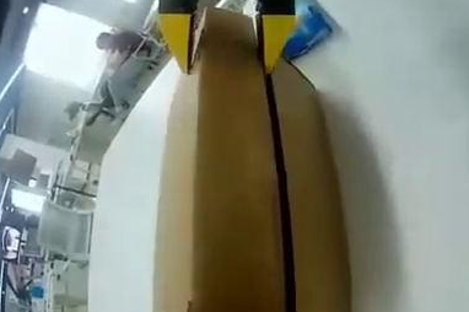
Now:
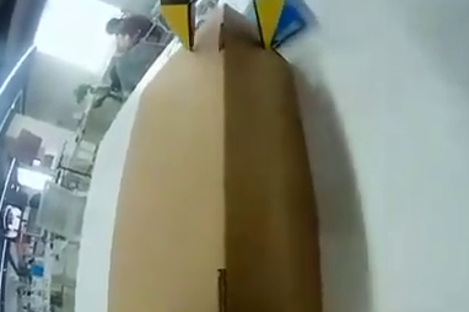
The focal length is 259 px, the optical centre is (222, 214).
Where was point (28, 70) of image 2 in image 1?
[19, 89]
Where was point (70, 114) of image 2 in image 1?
[63, 133]
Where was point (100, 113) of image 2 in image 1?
[93, 130]
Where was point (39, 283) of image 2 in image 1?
[40, 304]
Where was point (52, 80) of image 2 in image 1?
[42, 99]
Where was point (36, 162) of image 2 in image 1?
[32, 182]
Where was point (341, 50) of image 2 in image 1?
[365, 63]
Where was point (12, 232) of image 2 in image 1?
[12, 253]
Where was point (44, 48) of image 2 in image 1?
[34, 67]
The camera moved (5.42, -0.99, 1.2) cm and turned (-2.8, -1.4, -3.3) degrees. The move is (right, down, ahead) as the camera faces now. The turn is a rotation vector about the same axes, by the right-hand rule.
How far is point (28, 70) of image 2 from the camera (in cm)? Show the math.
In image 1: (19, 89)
Lens distortion: too large to triangulate
Depth ~ 351.7 cm
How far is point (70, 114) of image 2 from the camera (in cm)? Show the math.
In image 1: (63, 133)
Lens distortion: too large to triangulate
Depth ~ 445.8 cm
